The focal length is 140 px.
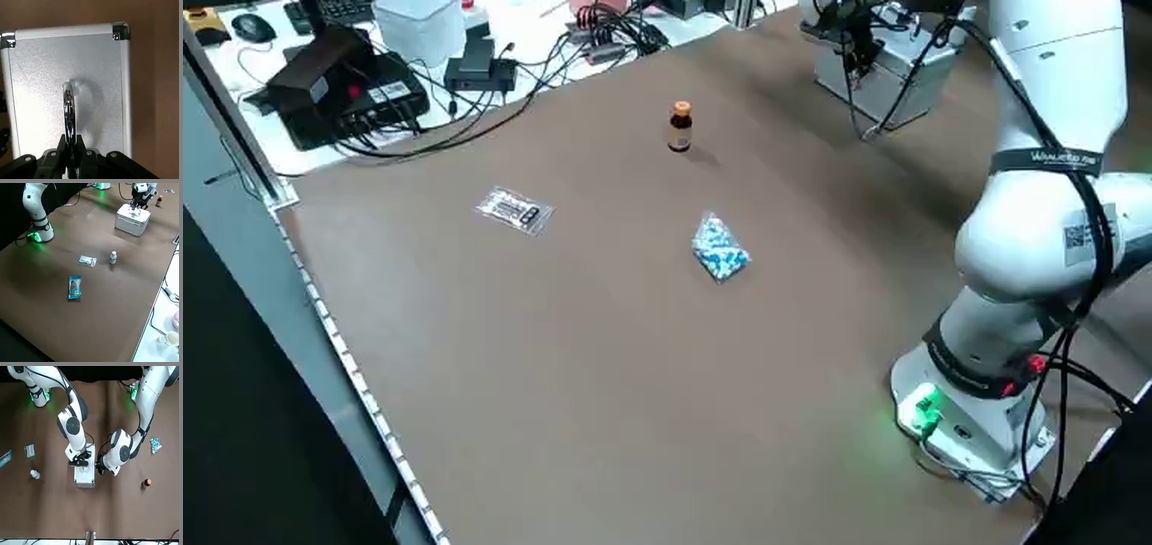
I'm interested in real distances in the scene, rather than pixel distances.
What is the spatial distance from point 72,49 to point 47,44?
3.0 cm

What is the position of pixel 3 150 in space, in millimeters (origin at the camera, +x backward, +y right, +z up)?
(-203, -125, -89)

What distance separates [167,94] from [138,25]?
0.160 m

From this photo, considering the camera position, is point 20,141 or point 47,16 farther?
point 47,16

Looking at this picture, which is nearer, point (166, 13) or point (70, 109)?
point (70, 109)

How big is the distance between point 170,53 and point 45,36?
268mm

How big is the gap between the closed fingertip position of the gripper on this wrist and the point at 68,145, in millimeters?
22

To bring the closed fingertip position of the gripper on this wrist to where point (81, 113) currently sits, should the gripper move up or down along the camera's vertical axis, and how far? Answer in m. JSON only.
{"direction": "up", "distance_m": 0.025}

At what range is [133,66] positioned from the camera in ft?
1.047

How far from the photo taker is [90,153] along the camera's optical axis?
109mm

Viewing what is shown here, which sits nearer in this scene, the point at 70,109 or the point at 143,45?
the point at 70,109

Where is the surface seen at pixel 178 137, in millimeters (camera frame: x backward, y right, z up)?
(-333, 199, -108)

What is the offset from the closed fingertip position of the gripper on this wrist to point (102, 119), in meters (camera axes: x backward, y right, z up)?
(-0.024, 0.033, 0.019)

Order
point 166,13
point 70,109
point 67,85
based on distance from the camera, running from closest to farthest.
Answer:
point 70,109
point 67,85
point 166,13

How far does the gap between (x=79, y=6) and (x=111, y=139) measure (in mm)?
277

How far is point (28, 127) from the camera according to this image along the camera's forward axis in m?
0.179

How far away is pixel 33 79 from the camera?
0.567 ft

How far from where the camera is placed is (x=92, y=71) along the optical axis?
0.172m

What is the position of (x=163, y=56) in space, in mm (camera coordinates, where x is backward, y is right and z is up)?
(-316, 157, 71)

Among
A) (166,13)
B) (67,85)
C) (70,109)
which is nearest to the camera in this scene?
(70,109)

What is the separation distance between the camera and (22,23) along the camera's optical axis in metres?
0.315

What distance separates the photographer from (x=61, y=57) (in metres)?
0.170

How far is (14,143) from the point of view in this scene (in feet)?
0.593

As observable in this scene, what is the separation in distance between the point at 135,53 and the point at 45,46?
0.213 m

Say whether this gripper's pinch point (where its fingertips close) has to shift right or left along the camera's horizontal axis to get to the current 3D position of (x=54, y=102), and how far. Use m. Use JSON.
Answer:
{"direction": "left", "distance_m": 0.026}

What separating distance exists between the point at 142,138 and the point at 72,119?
25.6cm

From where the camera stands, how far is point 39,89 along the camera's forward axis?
0.174 meters
